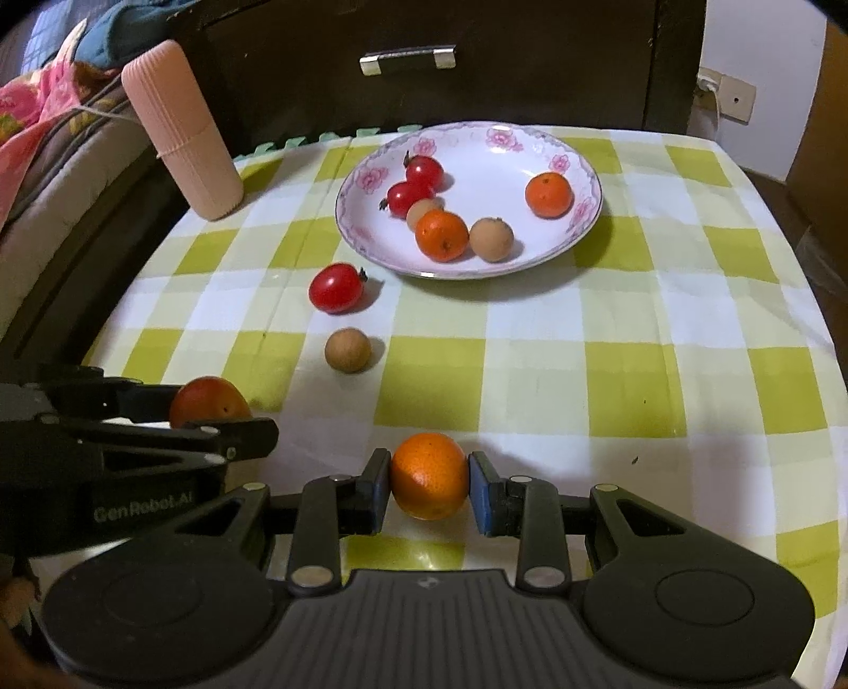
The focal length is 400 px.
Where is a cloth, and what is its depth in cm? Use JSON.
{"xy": [663, 360], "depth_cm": 19.5}
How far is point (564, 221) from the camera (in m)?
0.240
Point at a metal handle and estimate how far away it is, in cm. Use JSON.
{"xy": [431, 56], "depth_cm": 27.2}
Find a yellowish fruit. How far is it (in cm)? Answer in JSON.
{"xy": [345, 350], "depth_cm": 21.2}
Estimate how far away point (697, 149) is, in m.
0.273
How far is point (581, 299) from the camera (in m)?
0.224
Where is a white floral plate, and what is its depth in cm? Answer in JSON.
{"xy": [490, 161], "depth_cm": 28.9}
